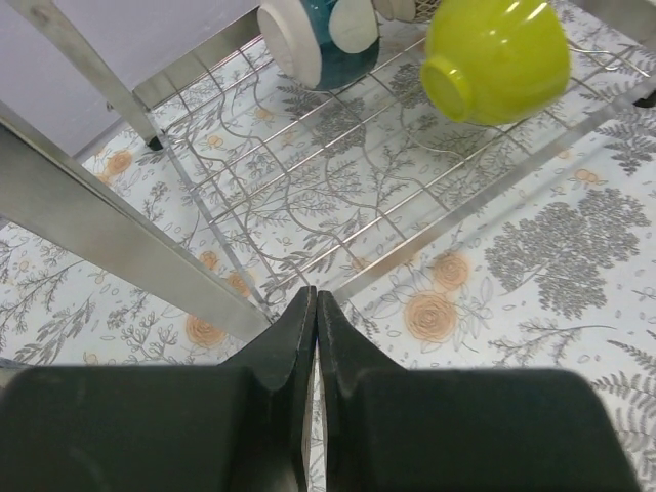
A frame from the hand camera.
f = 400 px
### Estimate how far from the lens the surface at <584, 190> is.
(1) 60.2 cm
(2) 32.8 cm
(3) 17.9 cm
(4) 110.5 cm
2

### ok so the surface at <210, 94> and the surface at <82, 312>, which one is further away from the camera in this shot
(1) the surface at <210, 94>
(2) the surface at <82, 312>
1

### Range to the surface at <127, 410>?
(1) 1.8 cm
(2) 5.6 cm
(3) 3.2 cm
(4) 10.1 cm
3

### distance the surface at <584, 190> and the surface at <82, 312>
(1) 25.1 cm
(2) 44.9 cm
2

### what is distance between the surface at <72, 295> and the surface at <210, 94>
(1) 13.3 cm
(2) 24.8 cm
2

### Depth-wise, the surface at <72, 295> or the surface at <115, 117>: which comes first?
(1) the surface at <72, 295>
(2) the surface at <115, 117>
1

